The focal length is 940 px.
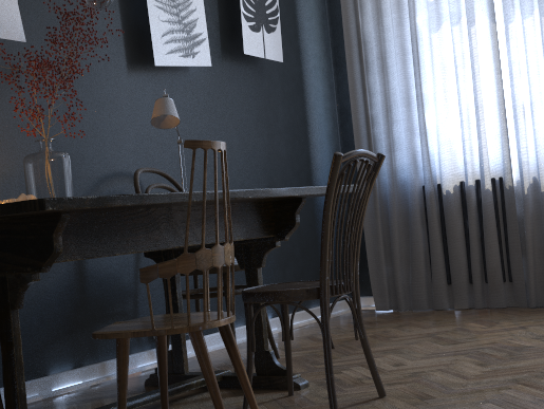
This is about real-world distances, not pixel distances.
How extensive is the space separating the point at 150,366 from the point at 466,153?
2312 millimetres

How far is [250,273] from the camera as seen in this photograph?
11.5 ft

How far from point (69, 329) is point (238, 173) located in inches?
60.0

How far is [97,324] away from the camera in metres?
4.04

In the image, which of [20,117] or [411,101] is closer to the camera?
[20,117]

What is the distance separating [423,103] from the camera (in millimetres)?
5594

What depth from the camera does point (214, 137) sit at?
4.92m

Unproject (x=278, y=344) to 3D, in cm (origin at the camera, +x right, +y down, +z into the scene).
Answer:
(3, 70, 472)

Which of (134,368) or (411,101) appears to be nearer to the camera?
(134,368)

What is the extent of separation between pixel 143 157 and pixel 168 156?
20 cm

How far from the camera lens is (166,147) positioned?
4560mm

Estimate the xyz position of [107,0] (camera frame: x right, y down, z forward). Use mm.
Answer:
(-581, -718, 3272)

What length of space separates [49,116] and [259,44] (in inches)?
73.0

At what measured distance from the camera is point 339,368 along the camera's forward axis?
3.81 m

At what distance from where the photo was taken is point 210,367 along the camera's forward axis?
241cm

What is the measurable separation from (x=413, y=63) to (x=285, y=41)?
0.77 meters

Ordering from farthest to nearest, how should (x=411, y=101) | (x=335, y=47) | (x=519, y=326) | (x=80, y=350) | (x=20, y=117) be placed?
(x=335, y=47), (x=411, y=101), (x=519, y=326), (x=80, y=350), (x=20, y=117)

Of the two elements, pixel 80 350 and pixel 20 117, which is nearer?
pixel 20 117

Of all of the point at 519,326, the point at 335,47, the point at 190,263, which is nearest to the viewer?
the point at 190,263

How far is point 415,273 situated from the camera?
565cm

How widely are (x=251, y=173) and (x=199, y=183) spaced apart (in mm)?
503

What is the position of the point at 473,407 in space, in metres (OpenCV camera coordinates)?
(0.61, 0.61, 2.88)

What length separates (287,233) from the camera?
3.42 m
